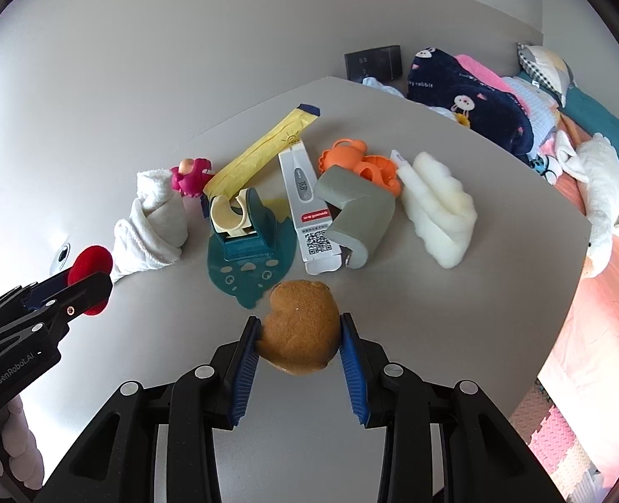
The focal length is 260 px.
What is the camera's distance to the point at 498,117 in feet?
1.088

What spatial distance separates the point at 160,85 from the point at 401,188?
1.158 ft

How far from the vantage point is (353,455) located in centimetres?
11.5

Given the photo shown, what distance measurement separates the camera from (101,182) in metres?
0.297

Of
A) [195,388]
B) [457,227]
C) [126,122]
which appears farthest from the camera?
[126,122]

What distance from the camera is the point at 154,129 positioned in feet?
1.011

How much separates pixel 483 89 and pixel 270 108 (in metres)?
0.425

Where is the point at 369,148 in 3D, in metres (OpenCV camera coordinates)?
(0.066, -0.113, 0.261)

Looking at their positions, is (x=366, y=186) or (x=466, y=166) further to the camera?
(x=466, y=166)

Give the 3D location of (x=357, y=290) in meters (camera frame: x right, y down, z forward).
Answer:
(0.033, 0.027, 0.175)

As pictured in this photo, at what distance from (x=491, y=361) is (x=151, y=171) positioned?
11.95 inches

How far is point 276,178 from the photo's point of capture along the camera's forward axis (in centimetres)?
25.5

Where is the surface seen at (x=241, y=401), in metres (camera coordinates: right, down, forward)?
(-0.022, 0.050, 0.073)

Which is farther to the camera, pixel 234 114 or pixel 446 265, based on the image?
pixel 234 114

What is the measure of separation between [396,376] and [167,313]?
0.188 m

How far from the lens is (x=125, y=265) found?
0.618 ft

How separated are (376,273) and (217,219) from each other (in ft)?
0.397

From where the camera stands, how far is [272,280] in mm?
190

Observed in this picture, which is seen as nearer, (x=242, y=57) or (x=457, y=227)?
(x=457, y=227)

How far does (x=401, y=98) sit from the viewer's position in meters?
0.327

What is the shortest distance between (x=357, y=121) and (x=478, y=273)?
235mm

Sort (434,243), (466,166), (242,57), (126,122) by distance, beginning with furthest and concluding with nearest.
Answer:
(242,57) > (126,122) > (466,166) > (434,243)

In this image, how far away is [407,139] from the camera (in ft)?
0.857
